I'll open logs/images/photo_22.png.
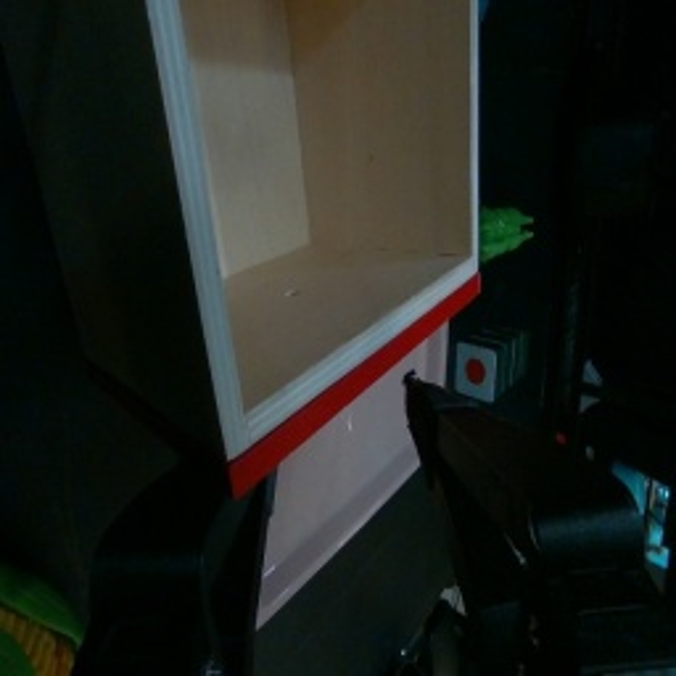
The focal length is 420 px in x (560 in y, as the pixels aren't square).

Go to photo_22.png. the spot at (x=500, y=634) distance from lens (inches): 3.9
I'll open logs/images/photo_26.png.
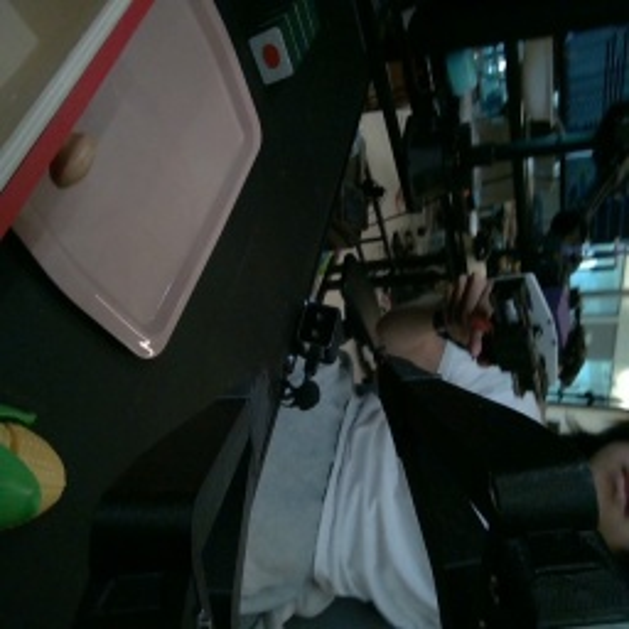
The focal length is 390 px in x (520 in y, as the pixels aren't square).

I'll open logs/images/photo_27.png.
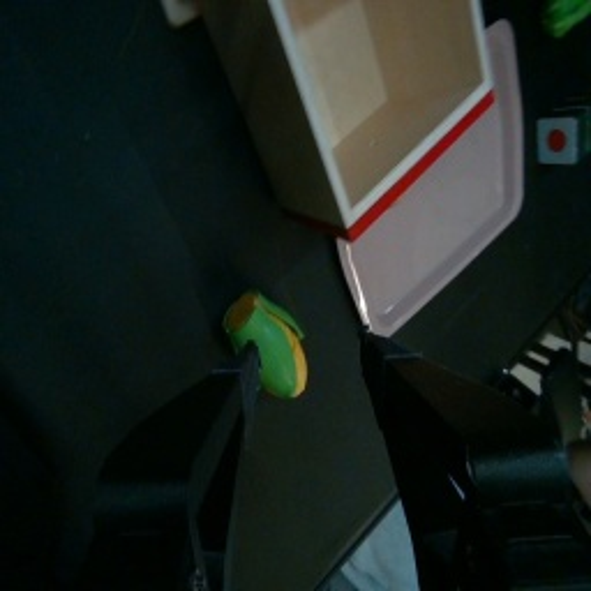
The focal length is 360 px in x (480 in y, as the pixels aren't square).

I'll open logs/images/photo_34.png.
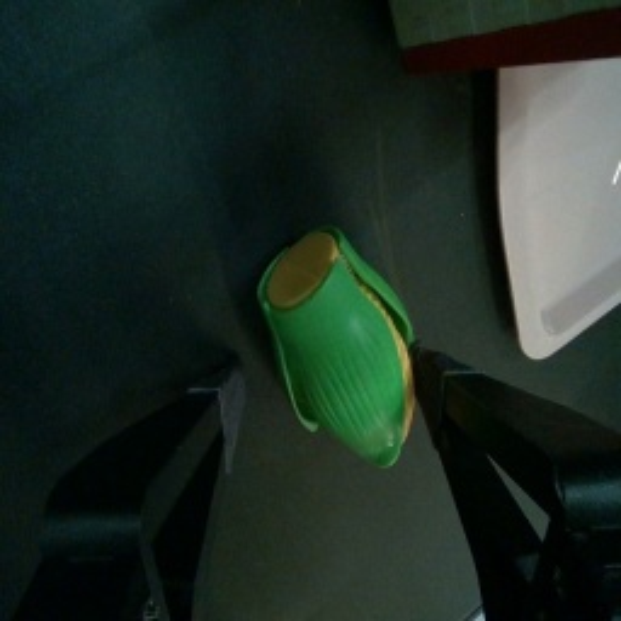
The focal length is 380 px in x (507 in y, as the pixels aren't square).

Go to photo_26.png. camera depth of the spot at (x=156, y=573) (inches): 2.7
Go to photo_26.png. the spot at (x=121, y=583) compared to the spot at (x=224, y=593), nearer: spot at (x=121, y=583)
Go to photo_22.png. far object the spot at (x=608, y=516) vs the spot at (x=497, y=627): spot at (x=497, y=627)
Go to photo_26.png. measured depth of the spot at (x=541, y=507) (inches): 2.8
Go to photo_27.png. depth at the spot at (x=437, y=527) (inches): 4.0
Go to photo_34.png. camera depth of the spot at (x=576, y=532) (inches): 2.8
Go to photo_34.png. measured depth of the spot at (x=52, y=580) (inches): 2.7
